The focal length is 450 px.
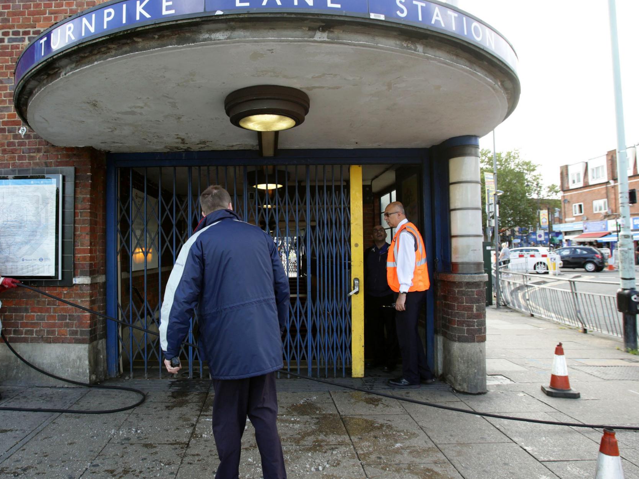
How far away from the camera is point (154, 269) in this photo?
6.69m

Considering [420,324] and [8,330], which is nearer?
[8,330]

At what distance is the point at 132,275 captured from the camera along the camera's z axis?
5.46 metres

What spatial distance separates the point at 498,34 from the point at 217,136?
8.78ft

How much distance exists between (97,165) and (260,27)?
307cm

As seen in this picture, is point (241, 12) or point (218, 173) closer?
point (241, 12)

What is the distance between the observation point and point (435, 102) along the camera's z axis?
158 inches

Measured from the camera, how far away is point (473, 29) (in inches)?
135

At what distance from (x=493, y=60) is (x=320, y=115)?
4.69 feet

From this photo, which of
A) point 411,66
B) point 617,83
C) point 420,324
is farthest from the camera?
point 617,83

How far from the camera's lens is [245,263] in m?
2.69

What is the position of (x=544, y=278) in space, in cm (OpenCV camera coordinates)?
(521, 90, 1156)

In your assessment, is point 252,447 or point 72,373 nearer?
point 252,447

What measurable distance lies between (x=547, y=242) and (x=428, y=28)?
5317cm

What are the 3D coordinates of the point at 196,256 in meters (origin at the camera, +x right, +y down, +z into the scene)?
(-0.75, 0.10, 2.65)

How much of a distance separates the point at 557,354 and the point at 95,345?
500cm

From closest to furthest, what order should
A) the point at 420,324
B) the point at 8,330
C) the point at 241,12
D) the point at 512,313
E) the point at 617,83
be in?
the point at 241,12 → the point at 8,330 → the point at 420,324 → the point at 617,83 → the point at 512,313

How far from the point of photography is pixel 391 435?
384 centimetres

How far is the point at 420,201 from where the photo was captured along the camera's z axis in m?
5.71

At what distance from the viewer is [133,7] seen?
9.35 feet

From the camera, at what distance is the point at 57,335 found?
4654 millimetres

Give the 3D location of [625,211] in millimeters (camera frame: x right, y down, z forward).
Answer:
(4818, -453, 7982)

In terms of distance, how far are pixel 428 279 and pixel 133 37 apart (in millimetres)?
3894
